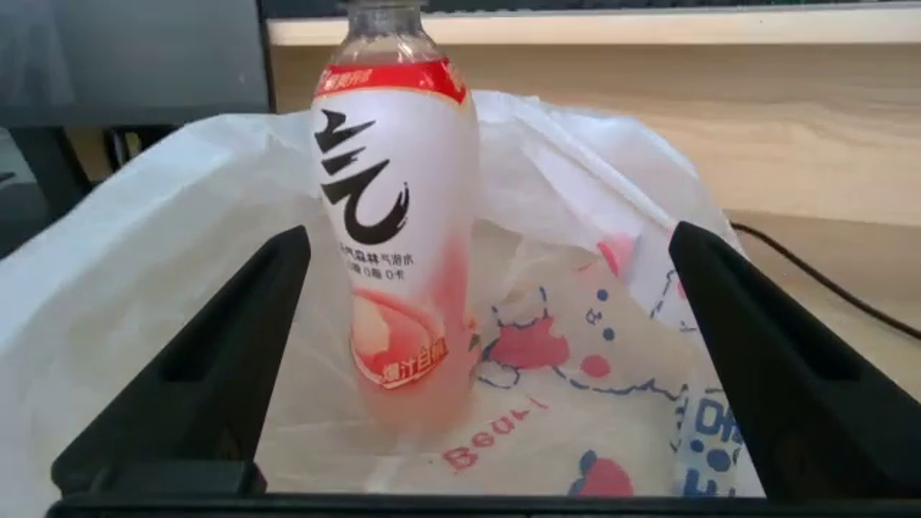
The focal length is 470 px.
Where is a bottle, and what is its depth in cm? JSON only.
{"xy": [392, 110], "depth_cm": 15.8}
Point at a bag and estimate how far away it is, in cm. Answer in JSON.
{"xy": [602, 419], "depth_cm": 24.6}
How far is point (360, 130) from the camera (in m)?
0.160
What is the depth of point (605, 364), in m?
0.274
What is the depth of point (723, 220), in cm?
22.1
